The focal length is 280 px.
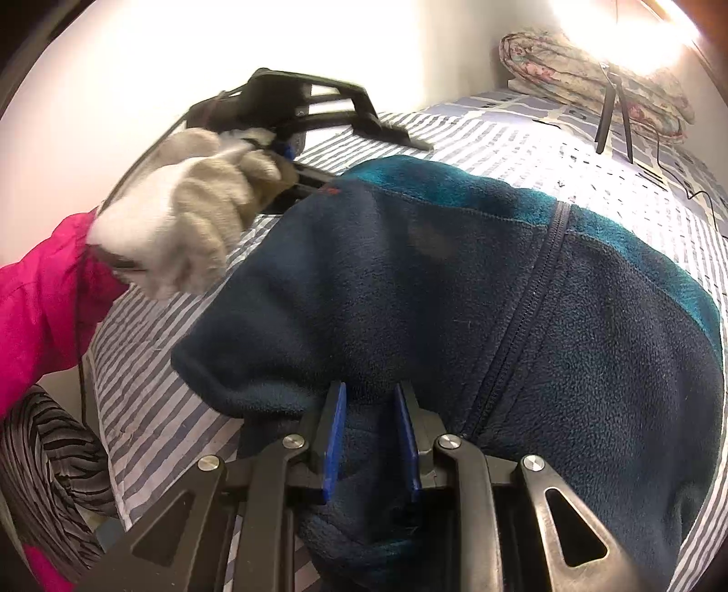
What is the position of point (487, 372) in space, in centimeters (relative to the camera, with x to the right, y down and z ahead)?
(4.4, 2.1, 9.2)

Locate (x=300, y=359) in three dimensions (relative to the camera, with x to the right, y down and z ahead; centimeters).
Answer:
(-2.7, 2.0, 12.1)

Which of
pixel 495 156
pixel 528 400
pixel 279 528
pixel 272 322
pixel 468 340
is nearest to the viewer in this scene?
pixel 279 528

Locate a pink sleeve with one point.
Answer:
[41, 310]

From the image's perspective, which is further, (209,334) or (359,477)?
(209,334)

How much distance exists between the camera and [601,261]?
0.083 metres

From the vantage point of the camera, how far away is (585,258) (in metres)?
0.086

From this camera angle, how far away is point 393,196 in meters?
0.138

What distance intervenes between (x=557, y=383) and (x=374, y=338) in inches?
2.90

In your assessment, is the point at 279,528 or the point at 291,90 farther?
the point at 291,90

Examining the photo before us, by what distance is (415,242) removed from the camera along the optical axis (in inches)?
4.85

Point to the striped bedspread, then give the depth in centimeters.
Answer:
(523, 150), 29.9 centimeters

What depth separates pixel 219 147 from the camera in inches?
4.75

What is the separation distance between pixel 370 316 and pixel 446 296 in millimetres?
33

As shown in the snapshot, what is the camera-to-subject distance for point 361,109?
15.5cm

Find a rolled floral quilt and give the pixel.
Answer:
(592, 68)

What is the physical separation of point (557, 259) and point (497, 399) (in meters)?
0.061

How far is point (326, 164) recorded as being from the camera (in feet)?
1.205

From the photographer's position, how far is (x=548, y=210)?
4.06 inches

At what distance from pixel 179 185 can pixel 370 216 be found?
0.325ft
